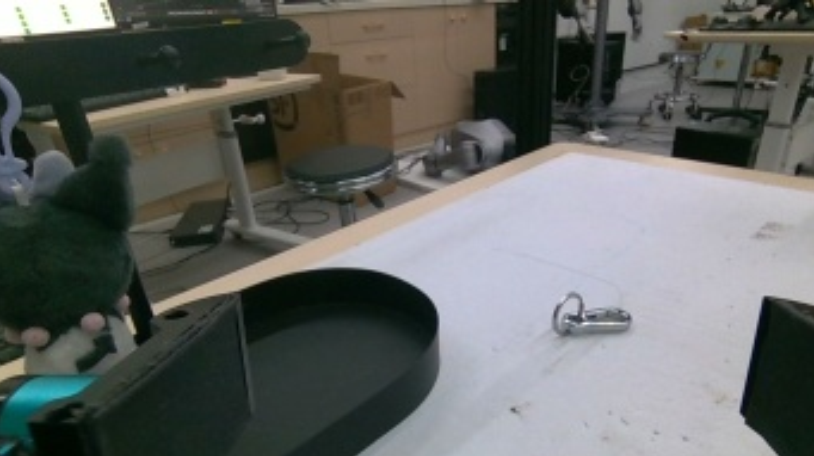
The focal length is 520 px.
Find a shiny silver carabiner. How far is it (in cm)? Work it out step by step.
Position in the image: (607, 318)
Endpoints: (554, 314), (620, 310)
Apparent size = sqrt((620 - 554)**2 + (314 - 310)**2) = 66 px
True size ~ 4.7 cm
Distance from the camera = focal length * true size / apparent size = 520 * 4.7 / 66 = 37.0 cm
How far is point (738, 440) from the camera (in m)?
0.26
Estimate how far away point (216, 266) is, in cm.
195.8
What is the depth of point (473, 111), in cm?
339.6
